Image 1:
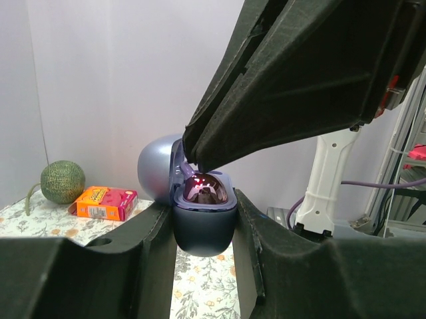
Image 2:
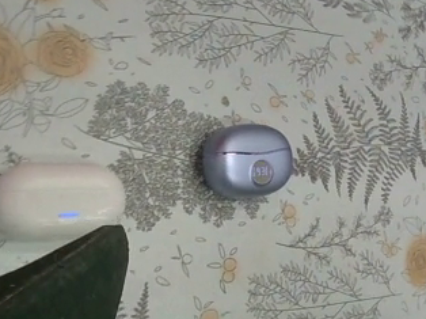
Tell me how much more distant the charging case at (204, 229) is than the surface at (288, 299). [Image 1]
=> The distance from the camera to the charging case at (204, 229) minus the distance to the surface at (288, 299) comes out to 47 millimeters.
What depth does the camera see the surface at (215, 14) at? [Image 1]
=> The camera sees the surface at (215, 14) at a depth of 645 millimeters.
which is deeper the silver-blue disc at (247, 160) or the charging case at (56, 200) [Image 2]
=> Of the two, the silver-blue disc at (247, 160) and the charging case at (56, 200), the farther is the silver-blue disc.
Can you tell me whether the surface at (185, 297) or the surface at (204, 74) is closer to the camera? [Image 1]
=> In the depth comparison of the surface at (185, 297) and the surface at (204, 74), the closer one is the surface at (185, 297).
